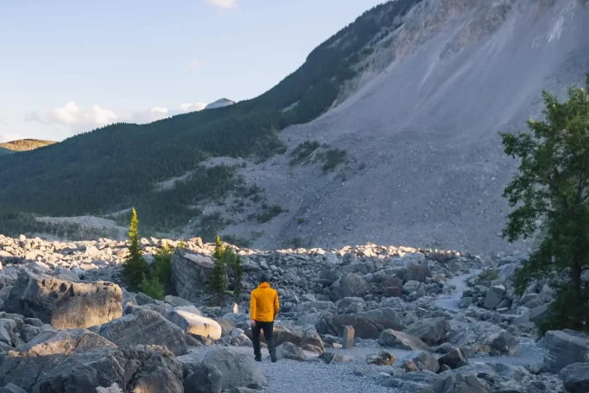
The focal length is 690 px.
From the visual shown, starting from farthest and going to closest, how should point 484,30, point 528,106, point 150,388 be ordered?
point 484,30
point 528,106
point 150,388

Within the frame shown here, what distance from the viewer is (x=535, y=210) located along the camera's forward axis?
18936mm

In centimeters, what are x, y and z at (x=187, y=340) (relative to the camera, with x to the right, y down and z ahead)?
(-238, 322, 1531)

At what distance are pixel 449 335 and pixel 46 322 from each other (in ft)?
37.6

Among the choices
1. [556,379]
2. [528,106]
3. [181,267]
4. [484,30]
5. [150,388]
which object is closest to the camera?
[150,388]

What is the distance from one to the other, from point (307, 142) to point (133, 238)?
5102 centimetres

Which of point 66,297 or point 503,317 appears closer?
point 66,297

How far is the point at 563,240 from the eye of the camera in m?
18.4

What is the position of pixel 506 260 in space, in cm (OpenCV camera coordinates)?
(1072, 323, 3552)

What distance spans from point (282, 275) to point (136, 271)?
21.0 feet

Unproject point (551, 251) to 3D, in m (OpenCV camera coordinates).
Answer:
(6.84, 1.47, 18.77)

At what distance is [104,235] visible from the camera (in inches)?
2387

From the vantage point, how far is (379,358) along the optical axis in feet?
54.3

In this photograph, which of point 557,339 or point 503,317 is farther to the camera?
point 503,317

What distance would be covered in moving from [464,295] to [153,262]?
13894mm

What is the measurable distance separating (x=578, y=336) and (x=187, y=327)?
31.8ft

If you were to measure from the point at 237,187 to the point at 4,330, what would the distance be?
61.2m

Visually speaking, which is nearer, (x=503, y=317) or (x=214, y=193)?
(x=503, y=317)

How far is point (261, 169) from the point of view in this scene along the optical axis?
7862 cm

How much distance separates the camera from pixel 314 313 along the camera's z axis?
2298cm

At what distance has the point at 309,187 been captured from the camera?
6808 cm

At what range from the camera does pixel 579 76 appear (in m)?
66.0

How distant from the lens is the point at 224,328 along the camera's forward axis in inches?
736
